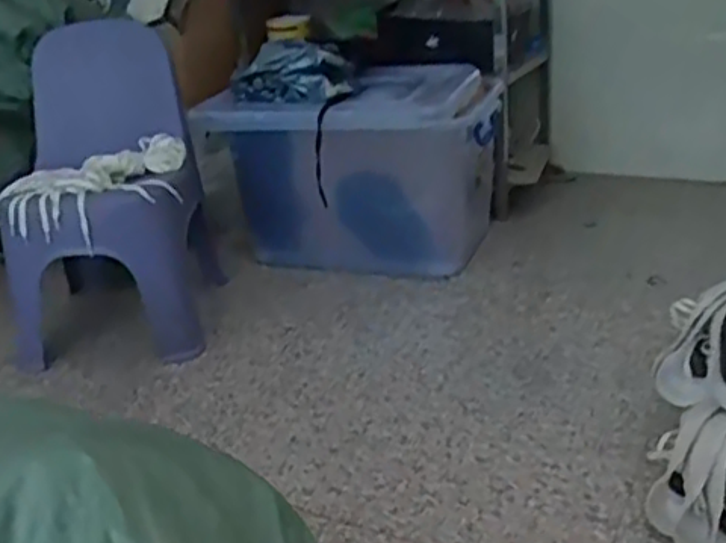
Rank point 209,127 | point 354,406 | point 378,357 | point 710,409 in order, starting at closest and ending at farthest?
point 710,409 → point 354,406 → point 378,357 → point 209,127

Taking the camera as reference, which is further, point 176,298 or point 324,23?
point 324,23

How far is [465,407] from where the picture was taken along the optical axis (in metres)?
1.385

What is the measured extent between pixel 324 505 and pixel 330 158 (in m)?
0.759

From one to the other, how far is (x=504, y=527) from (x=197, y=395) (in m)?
0.599

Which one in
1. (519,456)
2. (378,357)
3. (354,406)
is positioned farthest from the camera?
(378,357)

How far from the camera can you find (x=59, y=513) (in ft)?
2.504

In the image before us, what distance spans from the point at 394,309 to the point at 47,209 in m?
0.693

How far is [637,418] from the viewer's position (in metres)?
1.319

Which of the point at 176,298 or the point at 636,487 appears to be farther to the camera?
the point at 176,298

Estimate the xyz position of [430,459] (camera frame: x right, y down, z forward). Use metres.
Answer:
(0.101, 0.283, 1.278)

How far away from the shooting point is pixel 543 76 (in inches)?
86.95

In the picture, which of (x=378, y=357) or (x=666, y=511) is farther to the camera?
(x=378, y=357)

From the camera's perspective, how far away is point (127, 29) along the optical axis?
1.681m

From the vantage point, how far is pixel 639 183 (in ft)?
7.523

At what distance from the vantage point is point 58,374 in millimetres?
1555

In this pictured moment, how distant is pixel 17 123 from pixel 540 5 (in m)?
1.333

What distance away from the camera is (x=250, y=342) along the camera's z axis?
163.4 cm

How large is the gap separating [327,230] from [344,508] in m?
0.777

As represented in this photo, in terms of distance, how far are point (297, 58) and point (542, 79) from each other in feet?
2.573

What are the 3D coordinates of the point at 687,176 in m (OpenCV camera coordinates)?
(0.836, -0.245, 2.194)

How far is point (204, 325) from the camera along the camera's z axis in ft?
5.526

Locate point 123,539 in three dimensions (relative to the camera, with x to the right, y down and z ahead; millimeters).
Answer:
(-210, 234, 740)
